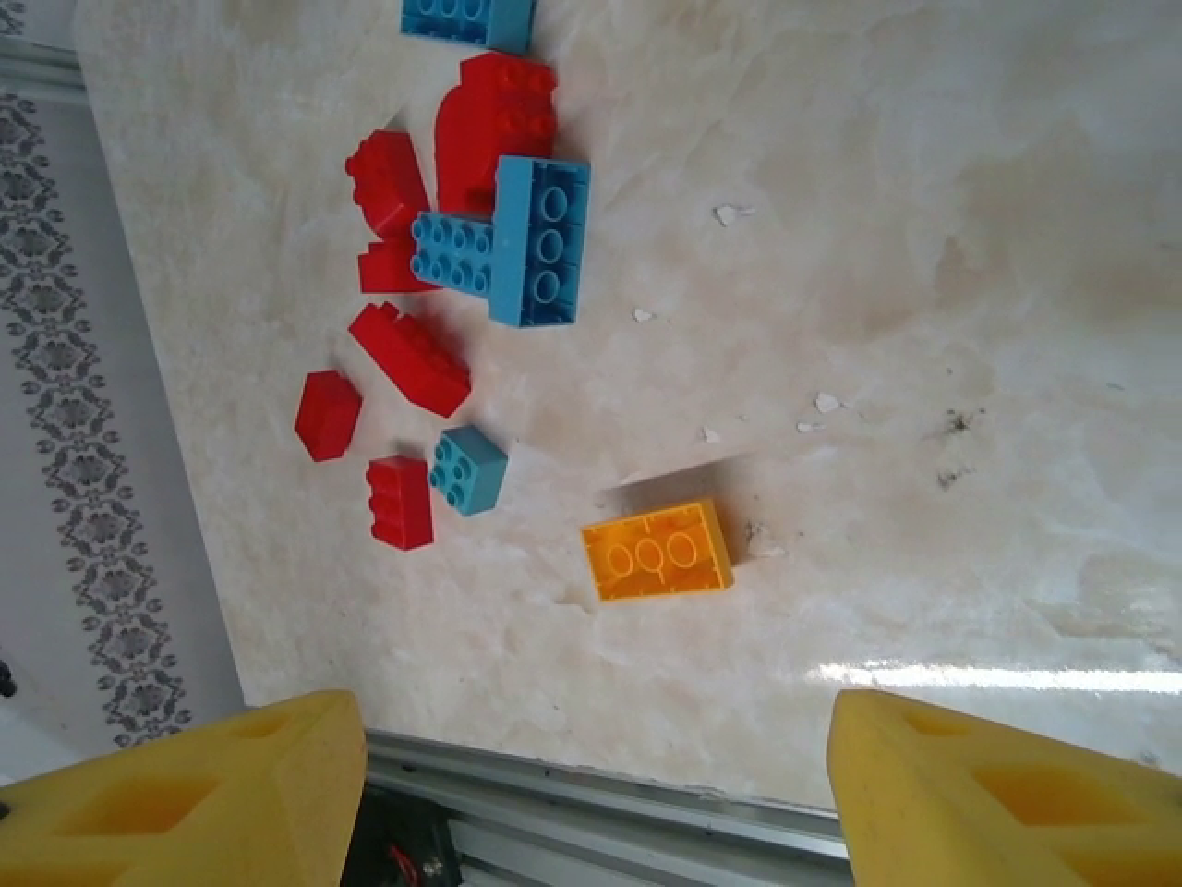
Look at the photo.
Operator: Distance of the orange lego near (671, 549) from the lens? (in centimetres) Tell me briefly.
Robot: 26.5 cm.
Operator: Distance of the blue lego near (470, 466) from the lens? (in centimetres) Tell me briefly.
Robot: 34.6 cm.
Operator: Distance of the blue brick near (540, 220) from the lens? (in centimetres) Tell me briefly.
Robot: 28.1 cm.
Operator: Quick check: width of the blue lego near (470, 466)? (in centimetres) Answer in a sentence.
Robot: That'd be about 3.9 cm.
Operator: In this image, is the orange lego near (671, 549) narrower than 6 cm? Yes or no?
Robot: yes
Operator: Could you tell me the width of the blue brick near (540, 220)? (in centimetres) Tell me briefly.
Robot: Somewhere near 3.7 cm.
